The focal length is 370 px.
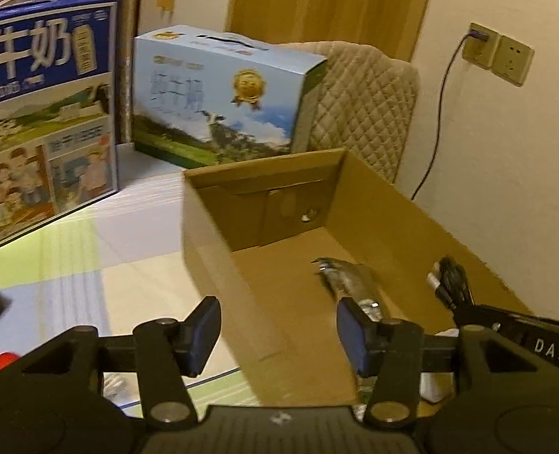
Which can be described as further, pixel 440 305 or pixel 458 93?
pixel 458 93

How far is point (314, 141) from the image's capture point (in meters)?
0.752

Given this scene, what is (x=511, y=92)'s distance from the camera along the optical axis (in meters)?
0.657

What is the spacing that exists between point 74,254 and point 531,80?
2.852 ft

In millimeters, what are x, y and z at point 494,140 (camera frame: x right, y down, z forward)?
(483, -191, 726)

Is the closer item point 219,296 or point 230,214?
point 219,296

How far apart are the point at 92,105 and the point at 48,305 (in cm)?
24.4

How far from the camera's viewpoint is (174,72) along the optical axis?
50.5cm

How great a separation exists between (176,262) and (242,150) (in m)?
0.197

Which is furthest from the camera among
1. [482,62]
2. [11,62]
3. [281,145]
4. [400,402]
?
[482,62]

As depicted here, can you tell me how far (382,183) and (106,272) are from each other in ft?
1.117

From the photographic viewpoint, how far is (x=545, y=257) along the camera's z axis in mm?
671

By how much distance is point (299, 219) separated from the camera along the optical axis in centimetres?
49.8

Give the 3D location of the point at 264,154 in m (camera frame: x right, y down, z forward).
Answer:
(-0.022, -0.104, 0.531)

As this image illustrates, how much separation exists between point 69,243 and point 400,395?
464mm

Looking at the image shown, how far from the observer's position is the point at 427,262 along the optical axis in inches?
15.31

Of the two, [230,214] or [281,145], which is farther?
[281,145]

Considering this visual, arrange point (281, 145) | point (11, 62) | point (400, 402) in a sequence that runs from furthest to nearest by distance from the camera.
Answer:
point (281, 145) > point (11, 62) > point (400, 402)

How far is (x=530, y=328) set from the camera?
5.77 inches

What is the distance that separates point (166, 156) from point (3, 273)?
329 mm

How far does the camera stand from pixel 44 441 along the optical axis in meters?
0.046

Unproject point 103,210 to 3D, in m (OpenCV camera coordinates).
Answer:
(-0.247, -0.022, 0.486)

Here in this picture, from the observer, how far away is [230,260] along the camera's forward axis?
28.8 centimetres
